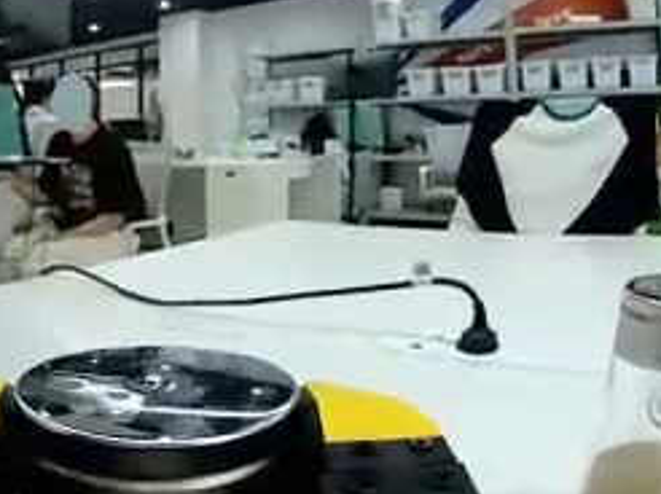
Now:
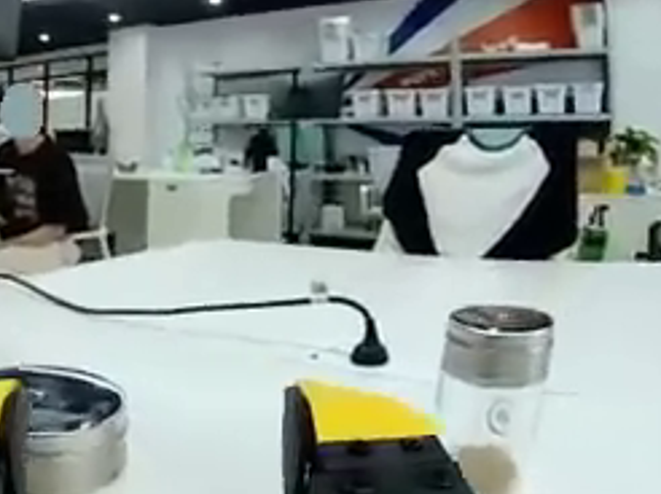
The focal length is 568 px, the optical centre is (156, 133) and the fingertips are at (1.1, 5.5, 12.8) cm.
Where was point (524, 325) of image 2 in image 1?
out of view
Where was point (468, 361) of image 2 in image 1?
[646, 339]
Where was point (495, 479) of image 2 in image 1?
out of view
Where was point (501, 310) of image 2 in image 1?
out of view
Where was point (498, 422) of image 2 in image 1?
[660, 413]
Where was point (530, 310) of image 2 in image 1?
out of view
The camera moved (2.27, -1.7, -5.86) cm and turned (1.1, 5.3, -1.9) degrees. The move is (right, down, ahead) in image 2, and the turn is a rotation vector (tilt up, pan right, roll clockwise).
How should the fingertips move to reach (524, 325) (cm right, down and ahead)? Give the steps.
In image 1: out of view, so can't triangulate
Depth by eye ≈ 20.2 cm
Right of the camera ≈ 16.2 cm
Down from the camera ≈ 8.5 cm
From the fingertips = (right, down, depth) - fingertips = (16.2, 8.5, 20.2) - (1.1, 5.5, 12.8) = (15.1, 3.0, 7.4) cm
Between the fingers? no
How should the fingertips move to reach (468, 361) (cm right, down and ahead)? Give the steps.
In image 1: (646, 339)
Lens distortion: too large to triangulate
Depth by eye ≈ 20.5 cm
Right of the camera ≈ 13.5 cm
Down from the camera ≈ 9.9 cm
From the fingertips = (right, down, depth) - fingertips = (13.5, 9.9, 20.5) - (1.1, 5.5, 12.8) = (12.4, 4.4, 7.7) cm
Between the fingers? no
